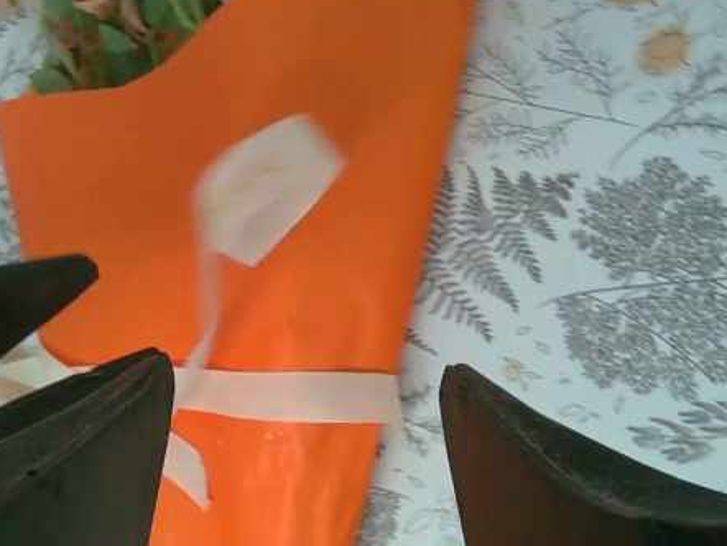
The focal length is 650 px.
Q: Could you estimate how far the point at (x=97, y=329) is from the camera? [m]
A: 0.385 m
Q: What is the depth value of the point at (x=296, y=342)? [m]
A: 0.323 m
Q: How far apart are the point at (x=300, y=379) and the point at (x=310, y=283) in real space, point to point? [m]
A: 0.048 m
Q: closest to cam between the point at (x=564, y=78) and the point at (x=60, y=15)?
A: The point at (x=564, y=78)
